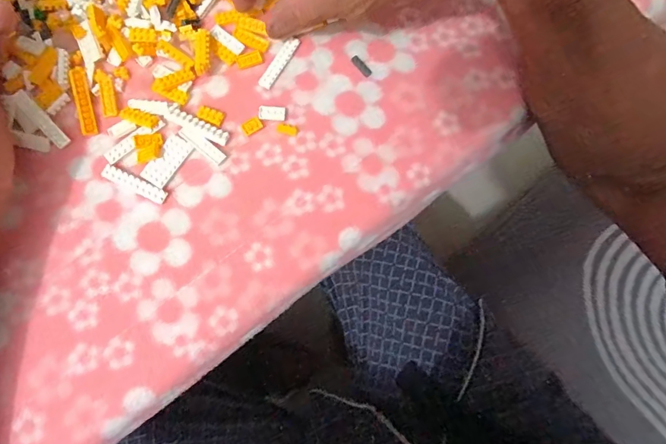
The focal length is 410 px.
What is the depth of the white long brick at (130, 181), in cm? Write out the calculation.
Opposite edges: (103, 170), (166, 199)
Real size ≈ 4.1 cm
Size in pixels = √((166 − 103)² + (199 − 170)²) = 69 px
Depth = focal length × real size / size in pixels = 410 × 4.1 / 69 = 24.4 cm
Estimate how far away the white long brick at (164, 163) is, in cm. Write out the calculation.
Opposite edges: (185, 139), (150, 183)
Real size ≈ 3.3 cm
Size in pixels = √((185 − 150)² + (183 − 139)²) = 56 px
Depth = focal length × real size / size in pixels = 410 × 3.3 / 56 = 24.2 cm
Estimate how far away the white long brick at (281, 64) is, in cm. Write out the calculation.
Opposite edges: (295, 38), (262, 88)
Real size ≈ 3.9 cm
Size in pixels = √((295 − 262)² + (88 − 38)²) = 60 px
Depth = focal length × real size / size in pixels = 410 × 3.9 / 60 = 26.6 cm
